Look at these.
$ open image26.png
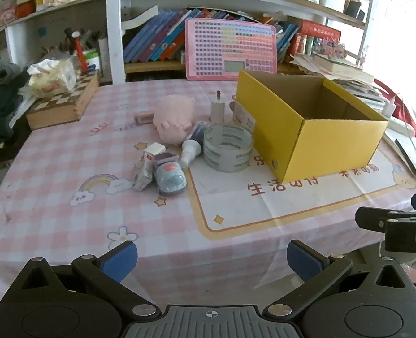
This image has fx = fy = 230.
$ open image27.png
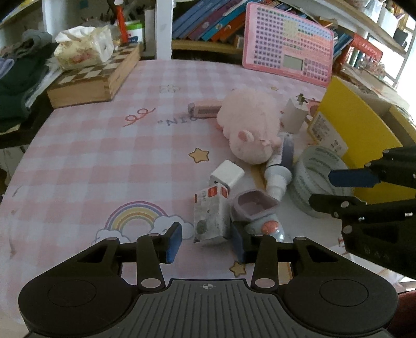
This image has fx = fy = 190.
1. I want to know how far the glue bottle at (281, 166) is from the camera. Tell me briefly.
Maybe 20.6 cm.
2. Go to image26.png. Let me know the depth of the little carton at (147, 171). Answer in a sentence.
That's 32.1 cm.
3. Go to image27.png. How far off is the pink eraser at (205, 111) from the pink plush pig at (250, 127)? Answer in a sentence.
That's roughly 10.5 cm.
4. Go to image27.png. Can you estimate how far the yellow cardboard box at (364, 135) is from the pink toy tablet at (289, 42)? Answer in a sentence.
It's about 41.6 cm.
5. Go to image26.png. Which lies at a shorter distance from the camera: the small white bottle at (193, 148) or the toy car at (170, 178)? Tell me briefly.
Going with the toy car.
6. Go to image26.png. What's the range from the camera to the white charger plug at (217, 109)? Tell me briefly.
Estimated at 47.0 cm.
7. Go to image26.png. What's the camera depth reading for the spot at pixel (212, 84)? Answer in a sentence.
The spot at pixel (212, 84) sits about 67.2 cm away.
